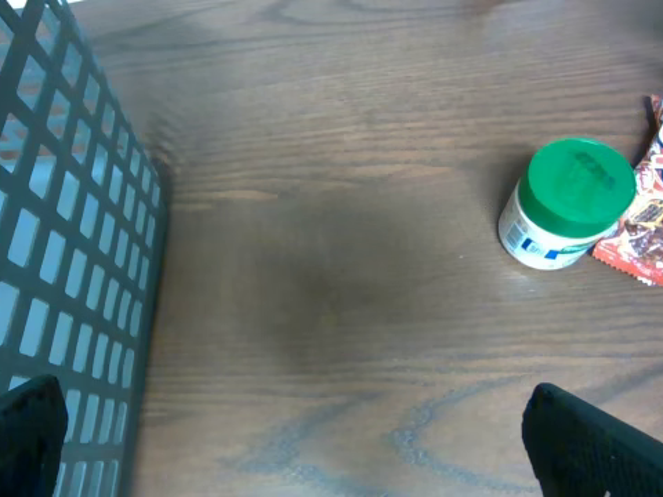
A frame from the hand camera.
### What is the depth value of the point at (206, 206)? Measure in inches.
Around 16.3 in.

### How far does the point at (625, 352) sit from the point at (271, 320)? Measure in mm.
About 264 mm, straight-line.

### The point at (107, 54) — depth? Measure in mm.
Its depth is about 514 mm.

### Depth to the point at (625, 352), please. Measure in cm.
That's 33.6 cm.

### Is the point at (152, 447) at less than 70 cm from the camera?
Yes.

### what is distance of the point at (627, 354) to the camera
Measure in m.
That's 0.335 m.

